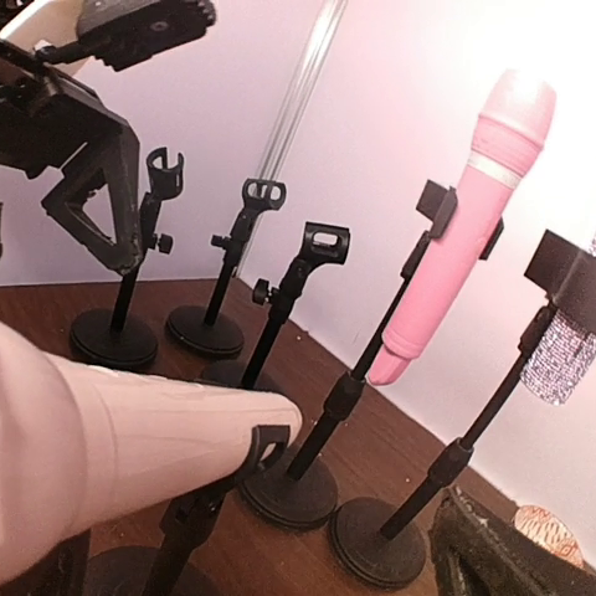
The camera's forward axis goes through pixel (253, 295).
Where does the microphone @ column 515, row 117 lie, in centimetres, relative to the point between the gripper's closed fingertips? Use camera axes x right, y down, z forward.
[14.6, -15.4, 9.8]
